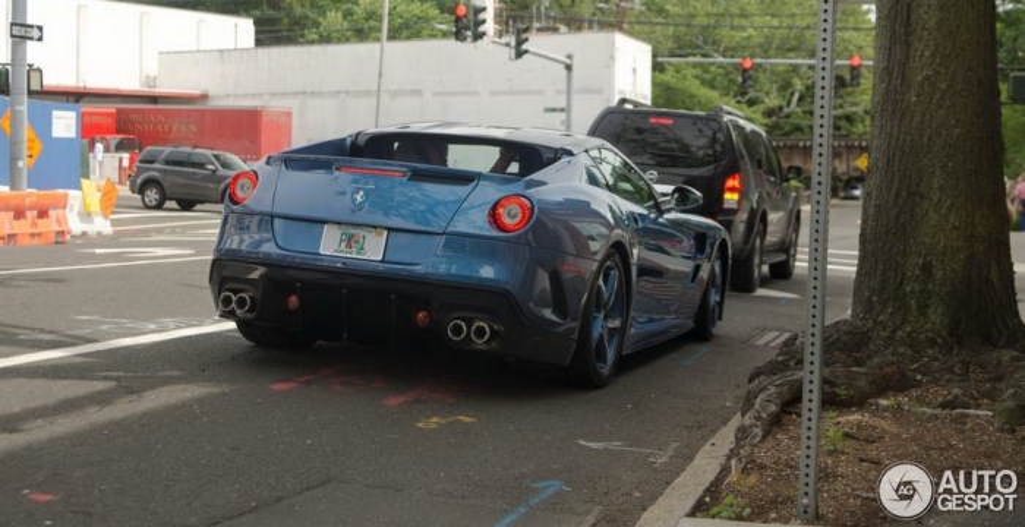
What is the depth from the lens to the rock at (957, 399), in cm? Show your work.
Edges: (937, 402), (973, 402)
True size across the line of sight ≈ 16.5 cm
Apparent size = 973 − 937 = 36 px
Focal length ≈ 1460 px
Depth = focal length × true size / apparent size = 1460 × 16.5 / 36 = 669.2 cm
